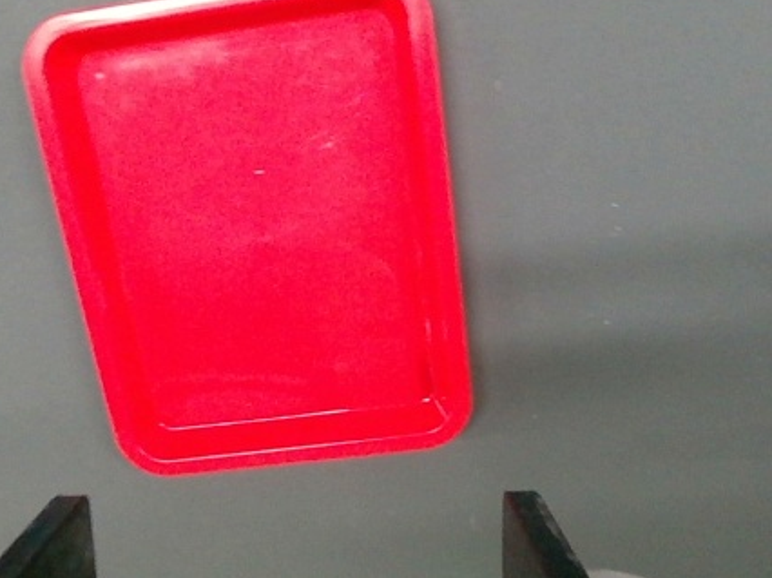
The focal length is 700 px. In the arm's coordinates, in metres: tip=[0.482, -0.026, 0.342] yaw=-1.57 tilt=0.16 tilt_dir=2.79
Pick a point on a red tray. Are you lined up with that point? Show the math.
Red tray: pixel (243, 144)
Where the gripper would land: (356, 247)
Offset right in the picture ≈ -0.076 m
Offset up in the picture ≈ 0.074 m
Picture right, in the arm's axes = (cos(yaw), sin(yaw)) = (cos(-1.57), sin(-1.57)) = (0.001, -1.000)
Picture up, in the arm's axes = (-sin(yaw), cos(yaw)) = (1.000, 0.001)
Move = offset right × picture right + offset up × picture up = -0.076 × (0.001, -1.000) + 0.074 × (1.000, 0.001) = (0.074, 0.076) m
Goal = tip + move = (0.482, -0.026) + (0.074, 0.076) = (0.556, 0.050) m
Length of the move = √(0.074² + 0.076²) = 0.106 m
Lined up (within 0.02 m)? 0.106 ≥ 0.02, so no
